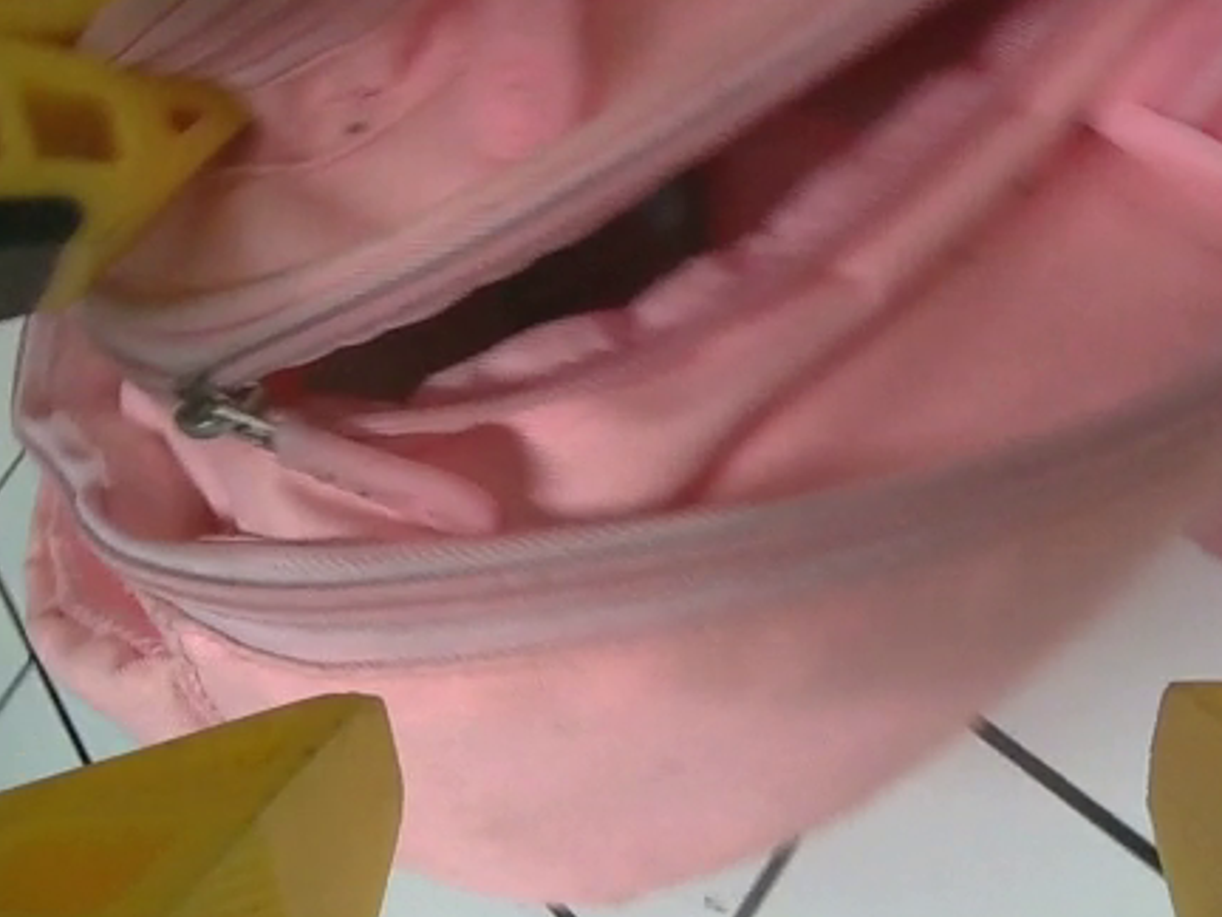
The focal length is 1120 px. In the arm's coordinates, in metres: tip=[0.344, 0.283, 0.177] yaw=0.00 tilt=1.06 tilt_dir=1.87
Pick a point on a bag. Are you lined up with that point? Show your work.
Bag: pixel (934, 312)
Spot straight below the gripper: (1161, 873)
Offset right in the image ≈ 0.004 m
Offset up in the image ≈ 0.066 m
Image right, in the arm's axes = (cos(yaw), sin(yaw)) = (cos(0.00), sin(0.00)) = (1.000, 0.000)
Image up, in the arm's axes = (-sin(yaw), cos(yaw)) = (0.000, 1.000)
Move = offset right × image right + offset up × image up = 0.004 × (1.000, 0.000) + 0.066 × (0.000, 1.000) = (0.004, 0.066) m
Goal = tip + move = (0.344, 0.283) + (0.004, 0.066) = (0.348, 0.349) m
Distance to move = √(0.004² + 0.066²) = 0.066 m
Lined up (within 0.02 m)? 0.066 ≥ 0.02, so no
